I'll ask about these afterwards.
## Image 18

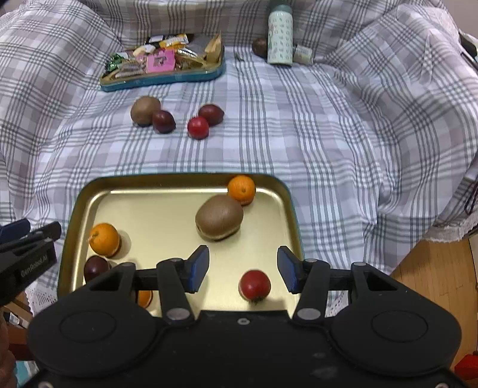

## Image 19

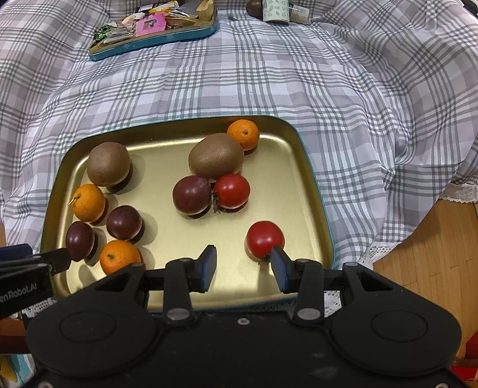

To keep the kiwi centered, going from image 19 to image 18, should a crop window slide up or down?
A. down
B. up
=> A. down
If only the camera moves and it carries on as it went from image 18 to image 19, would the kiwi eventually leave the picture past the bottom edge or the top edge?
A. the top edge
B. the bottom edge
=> A. the top edge
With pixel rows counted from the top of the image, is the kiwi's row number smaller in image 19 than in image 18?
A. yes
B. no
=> A. yes
